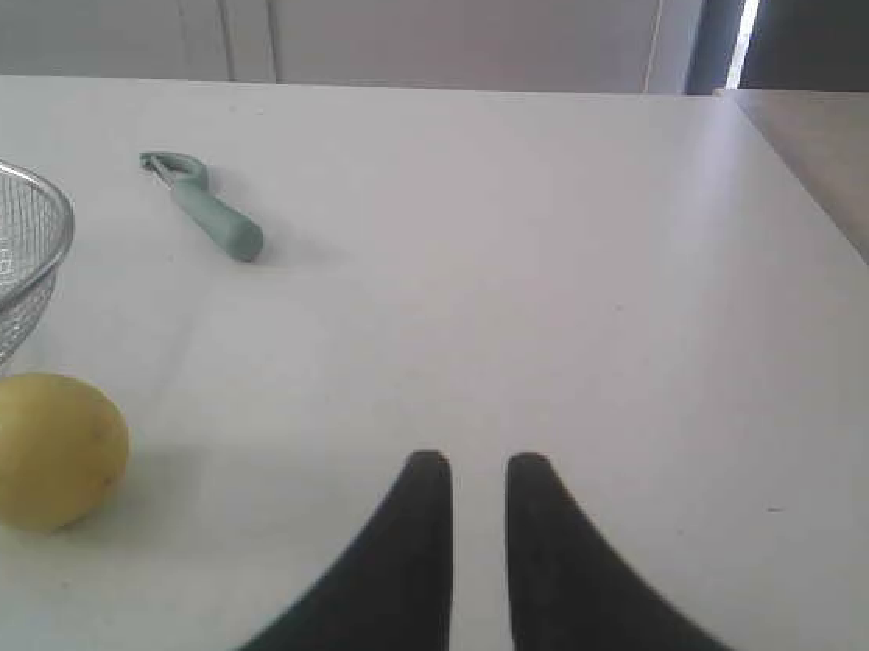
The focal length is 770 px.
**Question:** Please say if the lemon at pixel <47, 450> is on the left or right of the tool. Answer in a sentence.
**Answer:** To grasp the lemon at pixel <47, 450>, the jaws have to slide left.

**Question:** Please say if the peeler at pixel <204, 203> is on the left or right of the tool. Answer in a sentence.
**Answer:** To grasp the peeler at pixel <204, 203>, the jaws have to slide left.

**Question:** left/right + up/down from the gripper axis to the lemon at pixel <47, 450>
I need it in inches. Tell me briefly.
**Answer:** The gripper should go 6 inches left and 3 inches down.

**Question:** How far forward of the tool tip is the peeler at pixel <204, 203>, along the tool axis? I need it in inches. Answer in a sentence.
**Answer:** Measured along the approach axis, the fingertips are short of the peeler at pixel <204, 203> by 15 inches.

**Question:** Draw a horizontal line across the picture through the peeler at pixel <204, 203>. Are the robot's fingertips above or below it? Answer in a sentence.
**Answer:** In the picture, the robot's fingertips are below the peeler at pixel <204, 203>.

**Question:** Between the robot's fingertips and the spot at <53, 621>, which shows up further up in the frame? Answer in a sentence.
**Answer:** The robot's fingertips are further up in the frame.

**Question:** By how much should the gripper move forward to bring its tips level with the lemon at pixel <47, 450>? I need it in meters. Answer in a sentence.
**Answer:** For the fingertips to be even with the lemon at pixel <47, 450>, the arm must advance 0.15 meters.

